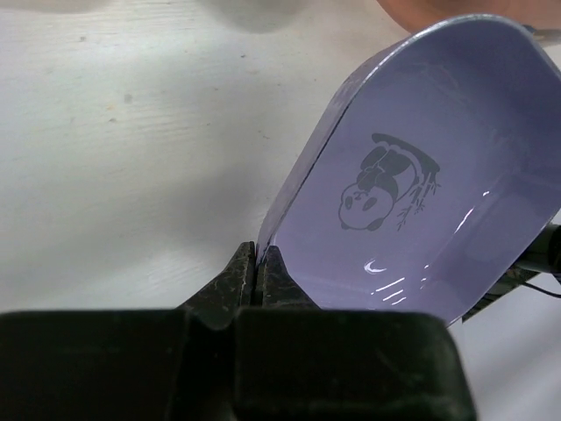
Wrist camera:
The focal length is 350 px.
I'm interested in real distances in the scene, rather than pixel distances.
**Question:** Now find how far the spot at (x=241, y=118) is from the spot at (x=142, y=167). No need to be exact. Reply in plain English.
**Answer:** The distance separating the spot at (x=142, y=167) and the spot at (x=241, y=118) is roughly 9 cm.

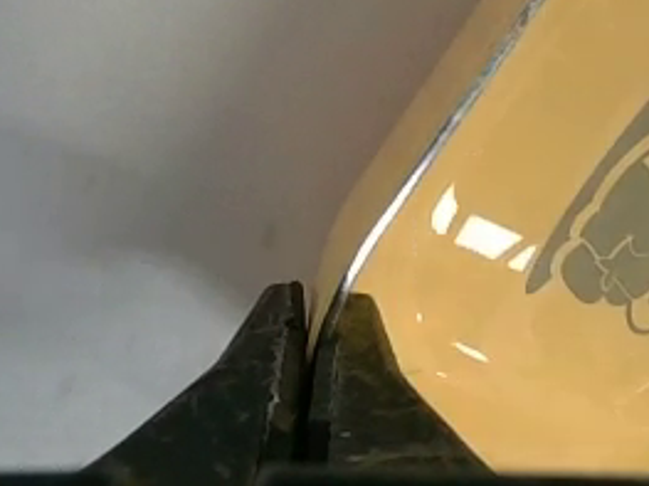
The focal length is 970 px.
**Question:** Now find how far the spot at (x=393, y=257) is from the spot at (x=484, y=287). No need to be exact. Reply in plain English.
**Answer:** The distance separating the spot at (x=484, y=287) and the spot at (x=393, y=257) is roughly 2 cm.

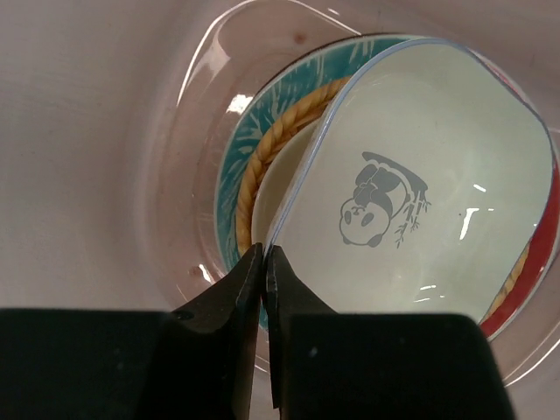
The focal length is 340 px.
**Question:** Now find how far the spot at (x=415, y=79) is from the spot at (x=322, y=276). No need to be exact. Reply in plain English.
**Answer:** The distance separating the spot at (x=322, y=276) and the spot at (x=415, y=79) is roughly 11 cm.

